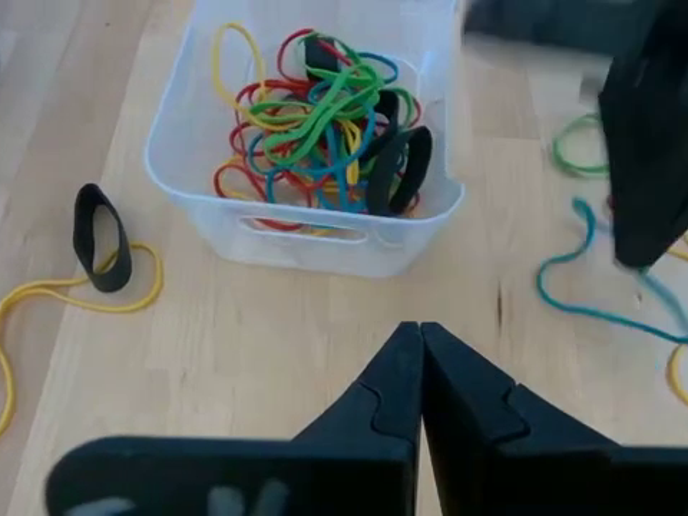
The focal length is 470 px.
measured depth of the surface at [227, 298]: 25.7 centimetres
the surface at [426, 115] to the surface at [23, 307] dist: 26.8 centimetres
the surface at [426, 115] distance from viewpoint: 32.0 centimetres
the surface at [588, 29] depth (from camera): 12.4 centimetres
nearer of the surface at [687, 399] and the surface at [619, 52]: The surface at [619, 52]
